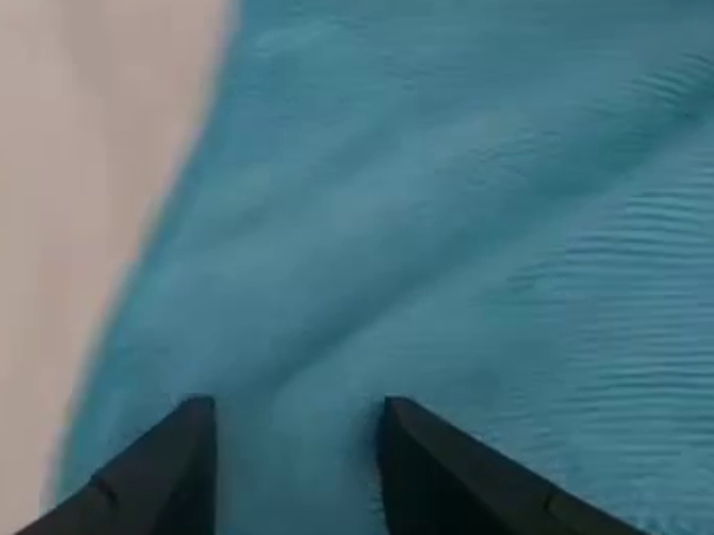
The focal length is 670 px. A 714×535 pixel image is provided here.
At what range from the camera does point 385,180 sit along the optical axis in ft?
0.468

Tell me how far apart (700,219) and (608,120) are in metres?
0.028

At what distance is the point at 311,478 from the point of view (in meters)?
0.112

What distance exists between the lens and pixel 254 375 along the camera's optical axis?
0.394 ft

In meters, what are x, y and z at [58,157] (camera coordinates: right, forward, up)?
(-0.071, 0.150, 0.027)

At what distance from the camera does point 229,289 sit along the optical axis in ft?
0.421

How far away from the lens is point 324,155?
14.6cm

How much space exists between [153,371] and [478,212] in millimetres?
71

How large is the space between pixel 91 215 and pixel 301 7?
74mm

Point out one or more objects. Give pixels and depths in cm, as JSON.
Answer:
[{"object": "cloth", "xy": [297, 449], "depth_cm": 11.4}]

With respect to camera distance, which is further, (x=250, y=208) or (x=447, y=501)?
(x=250, y=208)

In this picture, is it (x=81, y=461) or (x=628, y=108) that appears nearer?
(x=81, y=461)

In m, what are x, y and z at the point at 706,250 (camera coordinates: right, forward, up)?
(0.063, 0.136, 0.003)

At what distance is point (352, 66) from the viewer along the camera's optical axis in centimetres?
15.9

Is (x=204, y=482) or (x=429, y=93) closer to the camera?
(x=204, y=482)

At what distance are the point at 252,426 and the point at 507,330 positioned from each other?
0.049m

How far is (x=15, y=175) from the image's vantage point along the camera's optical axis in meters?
0.147

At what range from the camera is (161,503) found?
0.064 meters
